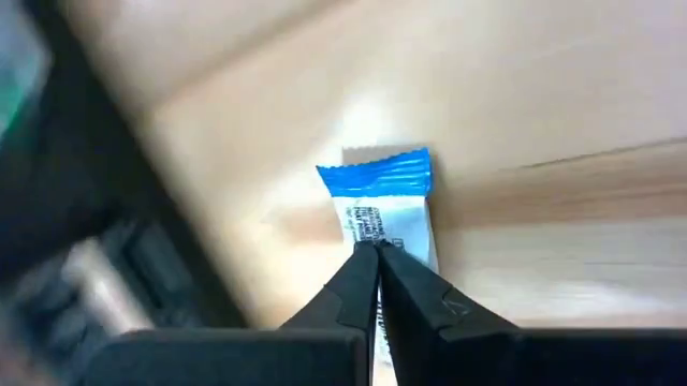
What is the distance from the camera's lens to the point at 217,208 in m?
0.155

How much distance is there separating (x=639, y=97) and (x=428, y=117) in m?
0.045

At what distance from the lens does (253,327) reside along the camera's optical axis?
0.186 meters

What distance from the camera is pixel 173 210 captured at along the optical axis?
15.9 centimetres

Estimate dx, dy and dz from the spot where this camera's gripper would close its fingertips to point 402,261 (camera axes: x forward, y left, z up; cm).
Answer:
(-1.9, -0.4, 0.2)

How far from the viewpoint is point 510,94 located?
8.4cm

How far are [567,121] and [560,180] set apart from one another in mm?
15

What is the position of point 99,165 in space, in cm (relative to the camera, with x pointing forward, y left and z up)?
(13.6, 9.8, 1.2)

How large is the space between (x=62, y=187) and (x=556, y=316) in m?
0.170

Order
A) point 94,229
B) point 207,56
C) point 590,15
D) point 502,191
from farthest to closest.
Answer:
1. point 94,229
2. point 207,56
3. point 502,191
4. point 590,15

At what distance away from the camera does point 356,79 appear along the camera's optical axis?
0.099 metres

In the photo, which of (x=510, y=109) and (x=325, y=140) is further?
(x=325, y=140)

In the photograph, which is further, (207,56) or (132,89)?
(132,89)

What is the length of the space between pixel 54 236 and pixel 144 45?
8.0cm

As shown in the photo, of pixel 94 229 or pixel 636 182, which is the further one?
pixel 94 229

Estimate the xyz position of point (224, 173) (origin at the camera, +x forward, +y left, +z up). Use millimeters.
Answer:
(142, 50, 10)

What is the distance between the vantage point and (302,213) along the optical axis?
13.4cm

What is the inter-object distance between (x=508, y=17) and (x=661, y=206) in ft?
0.187

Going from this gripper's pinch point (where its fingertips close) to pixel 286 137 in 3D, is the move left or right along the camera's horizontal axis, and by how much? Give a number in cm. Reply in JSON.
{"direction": "left", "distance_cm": 3.1}

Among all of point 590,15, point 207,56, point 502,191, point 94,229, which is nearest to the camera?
point 590,15

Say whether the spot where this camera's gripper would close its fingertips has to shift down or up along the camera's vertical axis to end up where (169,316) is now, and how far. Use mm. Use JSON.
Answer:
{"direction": "down", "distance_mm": 37}

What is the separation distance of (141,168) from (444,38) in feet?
0.438

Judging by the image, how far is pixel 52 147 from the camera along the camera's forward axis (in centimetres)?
12.3

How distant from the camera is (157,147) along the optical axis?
154 millimetres

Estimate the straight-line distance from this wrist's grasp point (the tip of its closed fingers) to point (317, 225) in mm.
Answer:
33

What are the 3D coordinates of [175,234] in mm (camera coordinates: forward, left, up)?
(158, 78, -17)

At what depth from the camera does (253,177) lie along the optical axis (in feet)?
0.446
